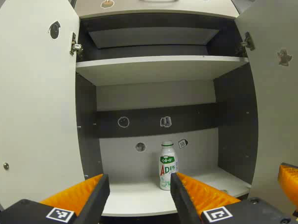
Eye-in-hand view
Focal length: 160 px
Q: Distance of the green label located at column 169, row 165 from the lens? A rough figure will do. Reply in plain English.
A: Estimated at 473mm.
Q: Identify whichever of the surface at column 98, row 109 and the surface at column 248, row 140 lies farther from the camera. Reply in plain English.
A: That would be the surface at column 98, row 109.
Q: Say how far the open cabinet located at column 160, row 69 is from the green label located at column 169, row 165. A rough figure will do. Reply in plain English.
A: I'd say 336mm.
Q: Is the surface at column 41, row 156 nearer the camera than the open cabinet located at column 160, row 69 is? Return a boolean.
A: true
Q: the surface at column 212, row 84 vs the surface at column 53, row 140, which is further away
Reply in plain English.
A: The surface at column 212, row 84 is deeper.
Q: What's the depth to the surface at column 101, row 4? A rough figure will do. Reply in plain English.
A: I'd say 332mm.
Q: Q: distance between the surface at column 212, row 84 and the surface at column 98, row 109? A rough figure will do. Reply in plain English.
A: It comes to 480mm.
Q: depth from camera for the surface at column 210, row 166
A rough figure will do. Reply in plain English.
A: The surface at column 210, row 166 sits about 632mm away.
